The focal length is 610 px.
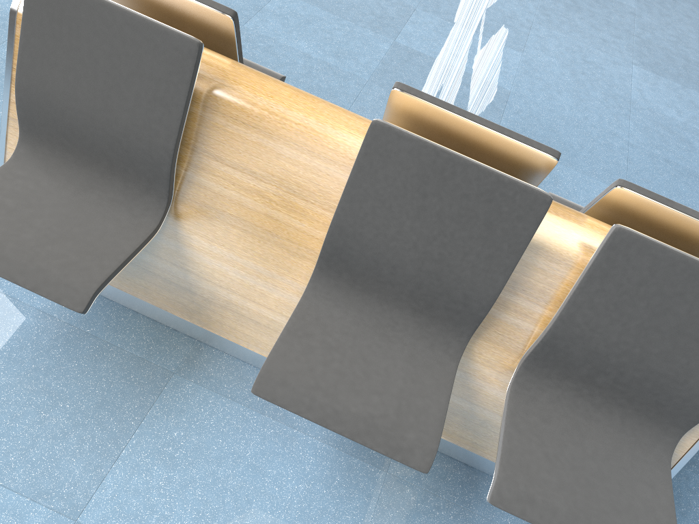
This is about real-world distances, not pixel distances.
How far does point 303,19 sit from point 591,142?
177 centimetres

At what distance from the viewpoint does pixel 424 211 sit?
5.14 ft

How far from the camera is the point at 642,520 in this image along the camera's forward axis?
1.54 metres

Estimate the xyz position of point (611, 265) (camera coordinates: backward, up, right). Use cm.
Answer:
(-151, -1, 66)

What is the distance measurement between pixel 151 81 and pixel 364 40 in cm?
212

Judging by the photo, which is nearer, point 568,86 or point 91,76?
point 91,76

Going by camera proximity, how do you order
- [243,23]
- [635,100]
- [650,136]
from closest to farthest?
[243,23] < [650,136] < [635,100]

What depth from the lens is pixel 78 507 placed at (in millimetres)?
1612

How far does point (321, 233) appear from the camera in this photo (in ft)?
5.70

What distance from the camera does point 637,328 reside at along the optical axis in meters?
1.56

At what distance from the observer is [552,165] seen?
1.64 metres

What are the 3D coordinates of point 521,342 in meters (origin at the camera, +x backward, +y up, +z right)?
(-1.74, -0.23, 0.49)

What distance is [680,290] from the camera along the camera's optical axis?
59.1 inches

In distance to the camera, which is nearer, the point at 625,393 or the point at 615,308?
the point at 615,308

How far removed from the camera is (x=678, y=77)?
419 centimetres

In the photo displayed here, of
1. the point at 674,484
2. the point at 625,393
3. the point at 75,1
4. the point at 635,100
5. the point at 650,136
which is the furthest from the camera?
the point at 635,100

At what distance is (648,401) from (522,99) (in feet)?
7.42

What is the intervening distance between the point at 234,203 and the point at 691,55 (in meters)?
4.18

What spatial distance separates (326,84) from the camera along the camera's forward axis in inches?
122

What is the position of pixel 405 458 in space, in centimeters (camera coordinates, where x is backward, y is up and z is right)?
(-151, -49, 14)

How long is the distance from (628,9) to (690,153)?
1767mm

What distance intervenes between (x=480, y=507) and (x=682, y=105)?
3244 mm

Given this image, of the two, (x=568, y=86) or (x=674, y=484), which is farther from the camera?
(x=568, y=86)
